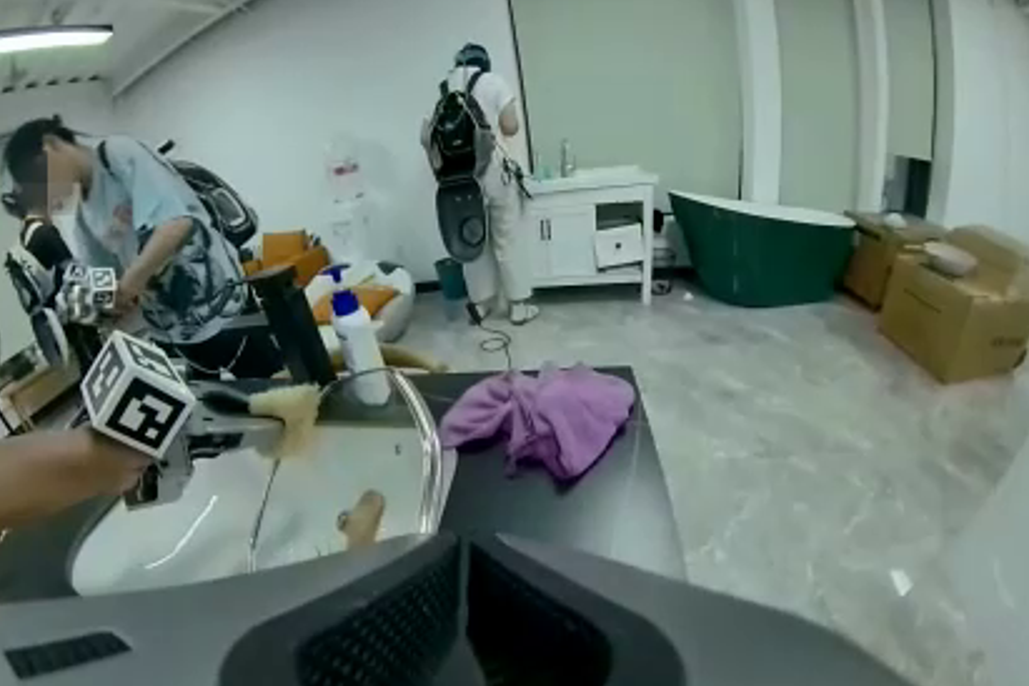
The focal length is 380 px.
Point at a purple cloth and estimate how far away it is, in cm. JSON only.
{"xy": [534, 416], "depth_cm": 33.0}
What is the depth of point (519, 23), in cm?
212.7
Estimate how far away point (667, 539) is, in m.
0.241
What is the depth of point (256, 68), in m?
2.455
